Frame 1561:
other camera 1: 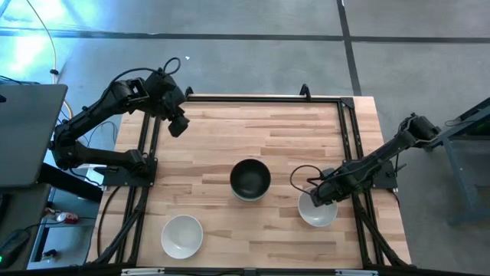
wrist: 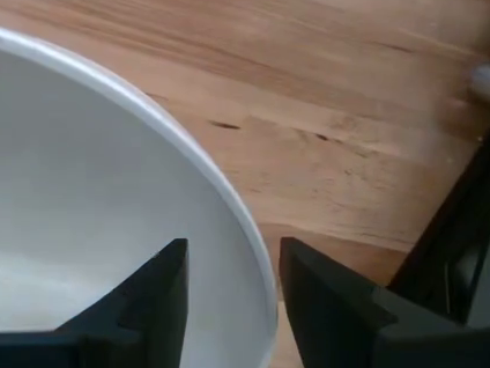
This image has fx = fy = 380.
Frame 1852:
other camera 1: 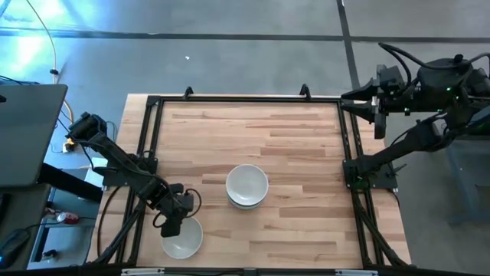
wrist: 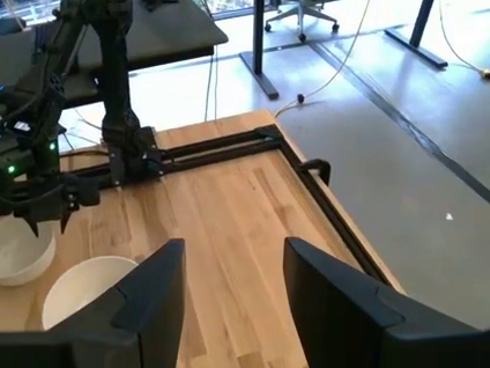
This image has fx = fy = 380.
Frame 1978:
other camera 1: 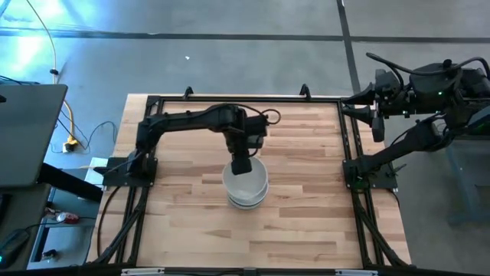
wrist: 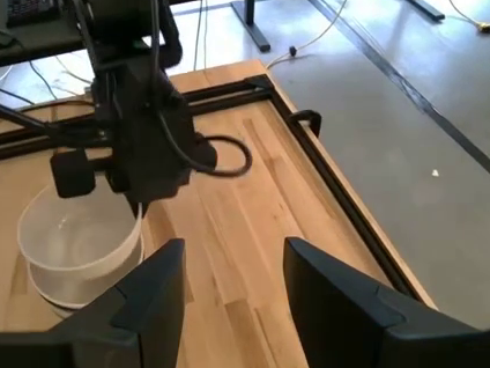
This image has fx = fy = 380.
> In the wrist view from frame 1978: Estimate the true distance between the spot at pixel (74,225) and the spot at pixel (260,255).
roughly 328mm
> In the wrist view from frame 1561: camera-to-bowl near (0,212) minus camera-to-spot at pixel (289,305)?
The bowl near (0,212) is farther by 38mm.
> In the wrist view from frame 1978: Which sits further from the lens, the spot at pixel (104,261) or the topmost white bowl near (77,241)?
The topmost white bowl near (77,241) is more distant.
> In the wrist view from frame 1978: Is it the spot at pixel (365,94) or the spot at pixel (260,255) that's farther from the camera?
The spot at pixel (365,94) sits farther back.
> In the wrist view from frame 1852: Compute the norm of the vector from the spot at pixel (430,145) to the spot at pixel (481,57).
1360mm or so.
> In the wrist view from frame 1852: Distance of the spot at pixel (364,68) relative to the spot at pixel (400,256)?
Close to 1927mm.
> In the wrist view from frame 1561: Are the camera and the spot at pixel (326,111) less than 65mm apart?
no
